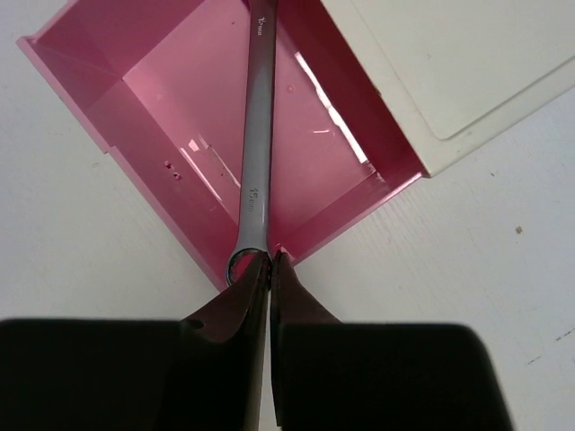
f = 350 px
Along the approach vector, what's the offset from the TCP to the pink drawer at [150, 72] in centimeters? Return JSON.
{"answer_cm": 12.5}
Checking alignment with the pink drawer at [150, 72]: does the arm go left or right? Return JSON.
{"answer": "left"}
